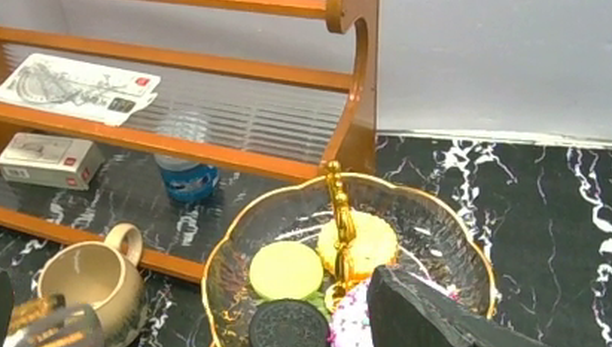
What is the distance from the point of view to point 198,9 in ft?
2.424

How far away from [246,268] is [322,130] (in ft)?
0.746

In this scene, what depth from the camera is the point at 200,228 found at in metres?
0.720

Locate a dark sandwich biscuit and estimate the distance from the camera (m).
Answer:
(286, 337), 0.352 m

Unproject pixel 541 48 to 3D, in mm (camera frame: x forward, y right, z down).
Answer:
(727, 245, -131)

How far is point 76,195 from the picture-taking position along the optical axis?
30.15 inches

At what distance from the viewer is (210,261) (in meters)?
0.379

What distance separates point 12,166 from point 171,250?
234mm

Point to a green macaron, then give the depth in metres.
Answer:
(286,271), 0.390 metres

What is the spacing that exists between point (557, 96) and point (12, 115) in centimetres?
59.2

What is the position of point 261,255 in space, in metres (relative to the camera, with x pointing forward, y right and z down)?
(0.397, -0.028, 0.051)

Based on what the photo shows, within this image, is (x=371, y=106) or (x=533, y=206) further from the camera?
(x=533, y=206)

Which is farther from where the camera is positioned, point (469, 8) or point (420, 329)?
point (469, 8)

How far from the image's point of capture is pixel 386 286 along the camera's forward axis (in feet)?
0.454

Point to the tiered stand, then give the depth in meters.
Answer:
(434, 234), 0.392 meters

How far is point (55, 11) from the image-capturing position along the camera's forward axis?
77.8 centimetres

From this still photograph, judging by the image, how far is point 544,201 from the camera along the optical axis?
0.720 meters

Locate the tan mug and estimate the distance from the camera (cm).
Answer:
[90,282], 60.4 cm

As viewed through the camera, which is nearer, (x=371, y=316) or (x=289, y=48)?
(x=371, y=316)

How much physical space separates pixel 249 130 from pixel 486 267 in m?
0.294

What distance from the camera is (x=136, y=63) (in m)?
0.688
